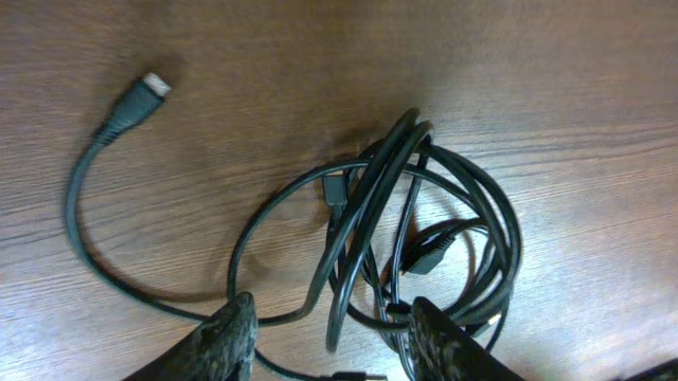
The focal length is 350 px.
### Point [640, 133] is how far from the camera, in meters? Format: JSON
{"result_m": 0.303}

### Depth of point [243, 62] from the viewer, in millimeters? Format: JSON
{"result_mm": 189}

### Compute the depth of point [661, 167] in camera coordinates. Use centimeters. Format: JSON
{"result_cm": 32.7}

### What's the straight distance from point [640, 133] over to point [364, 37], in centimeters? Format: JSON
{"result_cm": 27.4}

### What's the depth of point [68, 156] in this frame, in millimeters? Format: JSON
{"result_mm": 177}

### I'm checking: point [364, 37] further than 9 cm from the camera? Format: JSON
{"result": true}

